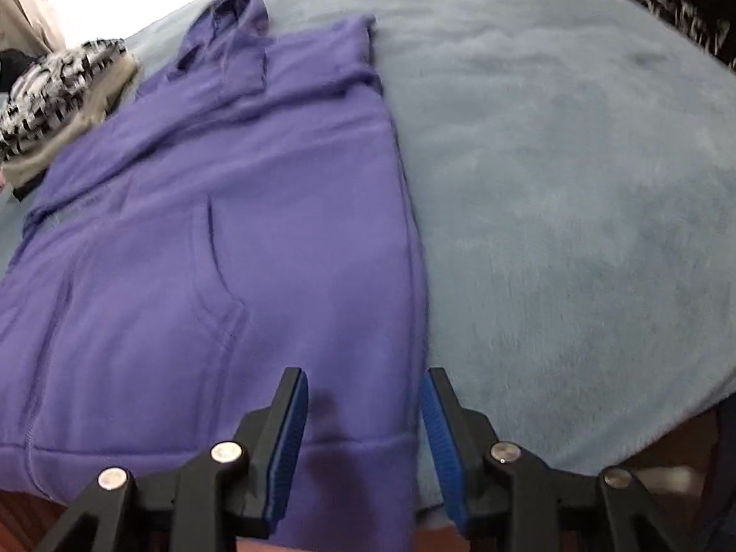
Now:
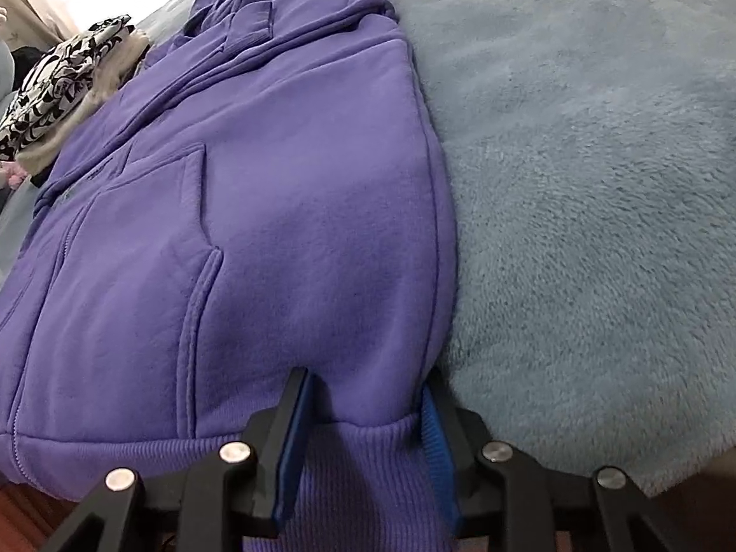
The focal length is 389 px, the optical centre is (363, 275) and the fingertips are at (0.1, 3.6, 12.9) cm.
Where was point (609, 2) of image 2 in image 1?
[569, 95]
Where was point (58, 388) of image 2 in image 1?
[84, 409]
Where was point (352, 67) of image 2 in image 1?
[344, 145]
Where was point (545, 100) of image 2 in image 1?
[504, 196]
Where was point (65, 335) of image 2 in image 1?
[91, 362]
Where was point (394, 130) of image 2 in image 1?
[383, 217]
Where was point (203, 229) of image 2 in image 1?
[222, 282]
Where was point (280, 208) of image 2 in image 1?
[289, 272]
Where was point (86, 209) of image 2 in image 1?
[92, 242]
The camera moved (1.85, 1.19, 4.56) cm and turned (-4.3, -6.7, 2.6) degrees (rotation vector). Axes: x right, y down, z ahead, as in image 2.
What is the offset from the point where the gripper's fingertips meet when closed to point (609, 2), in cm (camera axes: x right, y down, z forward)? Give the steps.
Same point in image 1: (569, 95)
Lens distortion: too large to triangulate
Estimated depth ≈ 16.4 cm
Right of the camera ≈ 15.7 cm
Down from the camera ≈ -17.5 cm
Offset = (right, down, depth) − fingertips = (15.7, -17.5, 16.4) − (0.1, 3.6, 12.9) = (15.6, -21.1, 3.5) cm
Between the fingers? no
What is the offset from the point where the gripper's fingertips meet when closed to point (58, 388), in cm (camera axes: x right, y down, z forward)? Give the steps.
Same point in image 1: (84, 409)
Lens distortion: too large to triangulate
Estimated depth ≈ 14.0 cm
Right of the camera ≈ -14.9 cm
Down from the camera ≈ 5.5 cm
Offset = (right, down, depth) − fingertips = (-14.9, 5.5, 14.0) − (0.1, 3.6, 12.9) = (-15.0, 1.9, 1.1) cm
Between the fingers? no
